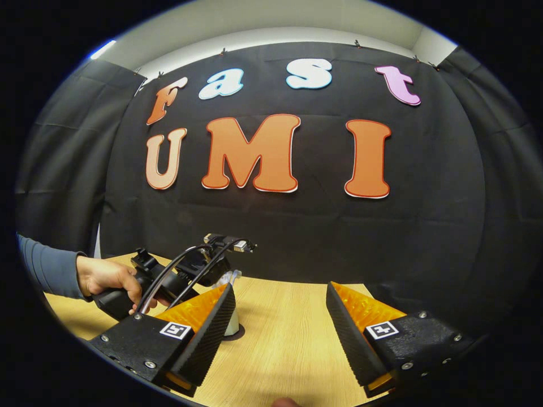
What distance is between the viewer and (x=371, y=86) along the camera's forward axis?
17.46 inches

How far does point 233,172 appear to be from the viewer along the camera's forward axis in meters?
0.570

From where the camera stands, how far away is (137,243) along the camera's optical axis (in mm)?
690

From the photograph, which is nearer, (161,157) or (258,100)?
(258,100)

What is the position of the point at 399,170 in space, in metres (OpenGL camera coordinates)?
(0.403, 0.124, -0.460)

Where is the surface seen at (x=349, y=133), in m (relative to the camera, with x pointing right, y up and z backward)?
(0.239, 0.250, -0.481)

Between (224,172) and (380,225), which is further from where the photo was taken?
(224,172)

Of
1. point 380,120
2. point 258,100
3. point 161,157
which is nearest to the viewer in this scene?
point 380,120

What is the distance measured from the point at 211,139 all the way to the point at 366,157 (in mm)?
525

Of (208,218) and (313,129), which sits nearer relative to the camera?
(313,129)

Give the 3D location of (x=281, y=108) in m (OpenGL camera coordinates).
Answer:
(0.029, 0.360, -0.522)

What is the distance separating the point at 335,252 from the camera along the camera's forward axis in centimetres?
53.8

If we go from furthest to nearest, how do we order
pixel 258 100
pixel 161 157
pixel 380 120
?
1. pixel 161 157
2. pixel 258 100
3. pixel 380 120

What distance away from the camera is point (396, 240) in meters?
0.486

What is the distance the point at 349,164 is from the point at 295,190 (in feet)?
0.616

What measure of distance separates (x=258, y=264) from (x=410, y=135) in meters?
0.745

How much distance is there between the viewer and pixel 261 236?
0.583 metres

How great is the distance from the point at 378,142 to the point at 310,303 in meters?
0.618

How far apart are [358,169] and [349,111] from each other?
22.8 centimetres

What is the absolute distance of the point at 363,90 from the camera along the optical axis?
45.3 cm

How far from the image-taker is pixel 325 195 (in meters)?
0.519

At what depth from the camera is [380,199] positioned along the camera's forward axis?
48.4 cm

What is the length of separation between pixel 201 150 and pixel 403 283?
0.959 m
